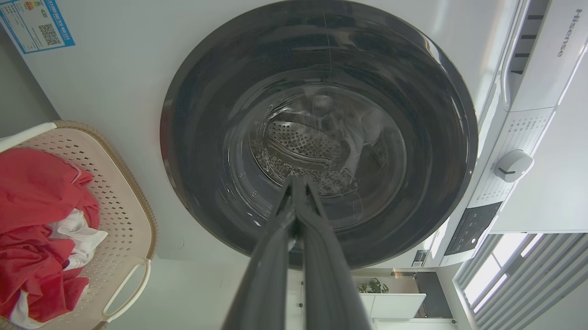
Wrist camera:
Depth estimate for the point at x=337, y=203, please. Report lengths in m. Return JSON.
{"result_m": 0.423}
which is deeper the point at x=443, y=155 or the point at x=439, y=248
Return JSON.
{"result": "point at x=439, y=248"}
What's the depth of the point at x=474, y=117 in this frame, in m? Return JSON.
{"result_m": 0.280}
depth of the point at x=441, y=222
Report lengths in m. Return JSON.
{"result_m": 0.357}
